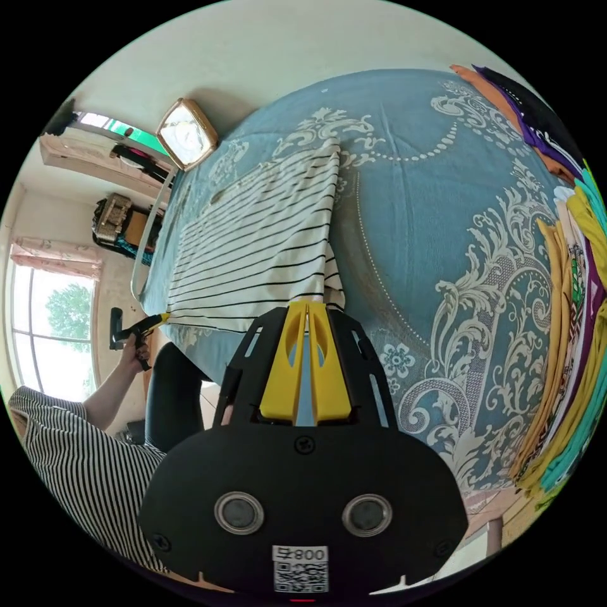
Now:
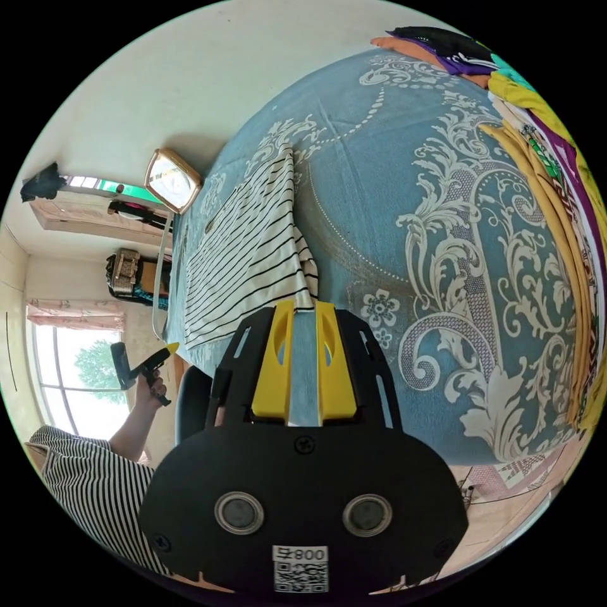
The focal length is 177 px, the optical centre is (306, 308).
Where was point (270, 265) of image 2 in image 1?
[292, 277]
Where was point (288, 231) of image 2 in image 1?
[320, 247]
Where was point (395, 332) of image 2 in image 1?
[403, 384]
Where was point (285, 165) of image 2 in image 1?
[329, 165]
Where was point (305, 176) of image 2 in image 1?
[350, 186]
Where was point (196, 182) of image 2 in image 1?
[212, 142]
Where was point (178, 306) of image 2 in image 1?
[163, 272]
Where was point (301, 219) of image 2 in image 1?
[337, 236]
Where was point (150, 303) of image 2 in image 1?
[131, 256]
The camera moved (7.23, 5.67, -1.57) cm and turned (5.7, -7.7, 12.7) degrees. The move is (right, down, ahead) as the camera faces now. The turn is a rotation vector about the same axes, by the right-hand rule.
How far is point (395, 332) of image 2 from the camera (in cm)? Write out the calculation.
Same point in image 1: (403, 384)
Lens distortion: too large to triangulate
Estimated depth ≈ 18.4 cm
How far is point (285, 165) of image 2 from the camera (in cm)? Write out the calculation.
Same point in image 1: (329, 165)
Lens distortion: too large to triangulate
Estimated depth ≈ 31.7 cm
